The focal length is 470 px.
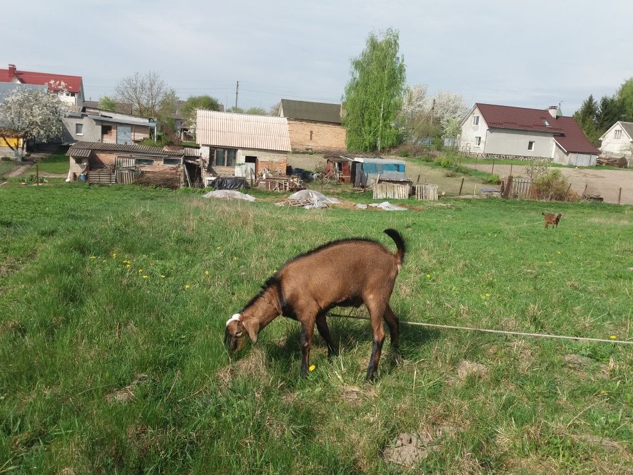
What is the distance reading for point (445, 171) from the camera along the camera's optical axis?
4854 cm

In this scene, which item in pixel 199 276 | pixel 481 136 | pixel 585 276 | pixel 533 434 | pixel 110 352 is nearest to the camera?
pixel 533 434

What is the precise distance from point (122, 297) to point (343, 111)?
63.3 meters

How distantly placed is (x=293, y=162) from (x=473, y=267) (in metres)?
45.0

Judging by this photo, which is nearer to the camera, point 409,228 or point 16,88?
point 409,228

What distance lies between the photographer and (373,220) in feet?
64.8

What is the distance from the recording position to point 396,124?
59186mm

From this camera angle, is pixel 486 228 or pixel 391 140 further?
pixel 391 140

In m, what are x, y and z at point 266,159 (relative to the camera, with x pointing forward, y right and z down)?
(39.31, -4.24, -6.58)

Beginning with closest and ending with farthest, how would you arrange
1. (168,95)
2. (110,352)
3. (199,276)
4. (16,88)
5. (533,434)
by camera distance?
(533,434) → (110,352) → (199,276) → (16,88) → (168,95)

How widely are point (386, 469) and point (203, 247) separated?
306 inches

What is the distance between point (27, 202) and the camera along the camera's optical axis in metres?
20.6

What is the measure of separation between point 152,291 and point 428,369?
453cm

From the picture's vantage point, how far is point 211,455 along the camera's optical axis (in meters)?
3.86

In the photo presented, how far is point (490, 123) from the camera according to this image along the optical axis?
6057cm

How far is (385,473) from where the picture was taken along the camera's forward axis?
381 centimetres

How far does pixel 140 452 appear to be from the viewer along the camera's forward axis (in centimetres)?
384

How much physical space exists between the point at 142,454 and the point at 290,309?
2024 mm

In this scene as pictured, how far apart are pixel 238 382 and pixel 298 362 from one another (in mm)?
1010

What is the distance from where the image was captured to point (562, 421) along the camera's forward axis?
4303 millimetres

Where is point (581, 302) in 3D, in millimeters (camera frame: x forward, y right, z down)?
(8007, 4543, 1105)

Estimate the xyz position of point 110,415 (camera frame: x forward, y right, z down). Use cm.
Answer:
(411, -181, 156)

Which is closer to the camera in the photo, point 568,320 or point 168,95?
point 568,320
